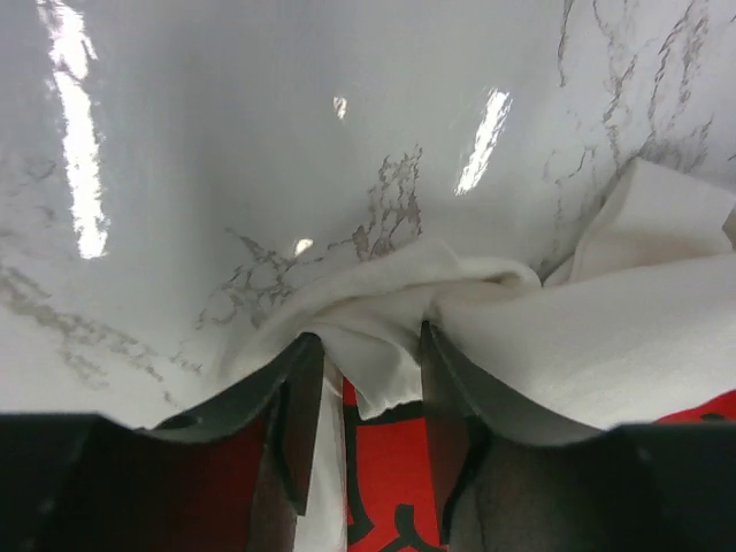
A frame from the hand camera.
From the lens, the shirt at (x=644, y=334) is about 12.5cm away.
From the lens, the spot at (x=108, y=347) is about 13.2cm away.
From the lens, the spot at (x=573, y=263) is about 16.5cm away.
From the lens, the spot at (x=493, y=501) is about 6.1cm away.
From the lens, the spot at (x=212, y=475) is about 5.2cm away.
